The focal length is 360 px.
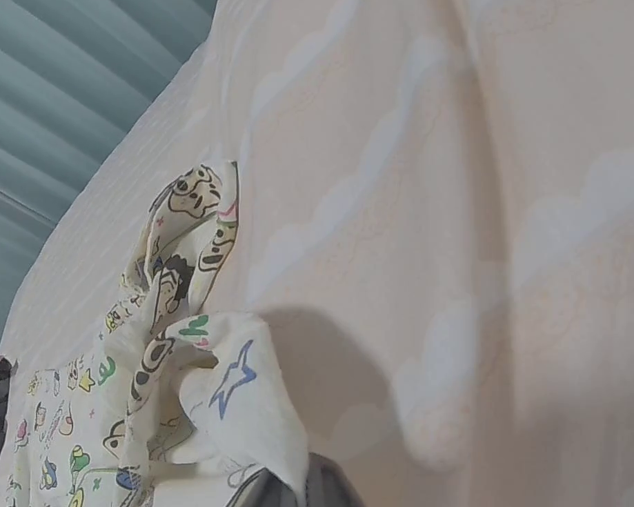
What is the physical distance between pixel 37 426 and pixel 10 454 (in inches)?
8.03

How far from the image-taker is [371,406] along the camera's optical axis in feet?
0.333

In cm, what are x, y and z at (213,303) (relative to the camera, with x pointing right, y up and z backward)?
(-6.5, -3.1, -21.7)

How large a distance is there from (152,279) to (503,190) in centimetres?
21.8

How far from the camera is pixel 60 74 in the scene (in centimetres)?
110.0

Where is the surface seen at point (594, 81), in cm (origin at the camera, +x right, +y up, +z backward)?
(8.1, 5.0, -8.4)

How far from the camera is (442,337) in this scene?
0.093 meters

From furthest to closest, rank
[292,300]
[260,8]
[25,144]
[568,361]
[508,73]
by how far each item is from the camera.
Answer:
[25,144]
[260,8]
[292,300]
[508,73]
[568,361]

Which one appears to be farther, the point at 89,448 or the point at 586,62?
the point at 89,448

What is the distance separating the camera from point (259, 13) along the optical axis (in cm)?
20.9

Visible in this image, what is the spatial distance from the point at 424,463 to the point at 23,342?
3.335ft

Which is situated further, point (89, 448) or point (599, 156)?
point (89, 448)

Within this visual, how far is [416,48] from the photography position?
0.123 m

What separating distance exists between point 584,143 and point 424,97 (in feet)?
0.179

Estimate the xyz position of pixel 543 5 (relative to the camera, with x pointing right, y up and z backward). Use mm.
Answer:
(76, 83, -95)

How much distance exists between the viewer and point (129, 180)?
629mm

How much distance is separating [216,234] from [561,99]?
19.3 cm

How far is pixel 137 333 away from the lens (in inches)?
8.37

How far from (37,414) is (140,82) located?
1.275m

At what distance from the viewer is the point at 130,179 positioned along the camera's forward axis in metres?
0.621

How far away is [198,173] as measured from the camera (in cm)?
22.5

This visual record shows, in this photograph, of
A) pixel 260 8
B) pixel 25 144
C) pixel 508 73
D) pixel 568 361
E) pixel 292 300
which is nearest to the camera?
pixel 568 361
